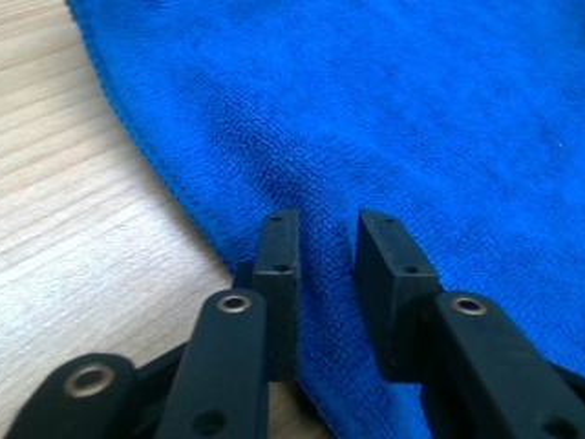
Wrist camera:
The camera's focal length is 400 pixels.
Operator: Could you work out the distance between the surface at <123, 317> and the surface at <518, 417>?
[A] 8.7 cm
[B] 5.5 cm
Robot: A
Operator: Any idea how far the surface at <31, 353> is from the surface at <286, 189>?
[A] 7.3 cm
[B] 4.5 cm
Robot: A
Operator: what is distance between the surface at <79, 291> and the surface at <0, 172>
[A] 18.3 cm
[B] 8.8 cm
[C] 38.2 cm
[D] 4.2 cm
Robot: D
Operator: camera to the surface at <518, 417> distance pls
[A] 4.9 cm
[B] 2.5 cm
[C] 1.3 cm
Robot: A
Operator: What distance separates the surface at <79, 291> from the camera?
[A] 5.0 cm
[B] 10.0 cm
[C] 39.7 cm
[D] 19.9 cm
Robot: B
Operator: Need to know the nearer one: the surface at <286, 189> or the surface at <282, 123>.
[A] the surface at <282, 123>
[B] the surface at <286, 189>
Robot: B
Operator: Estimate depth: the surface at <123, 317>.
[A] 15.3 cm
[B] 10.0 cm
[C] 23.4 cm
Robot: B
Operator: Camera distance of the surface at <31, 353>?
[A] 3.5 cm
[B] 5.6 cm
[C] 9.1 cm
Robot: C
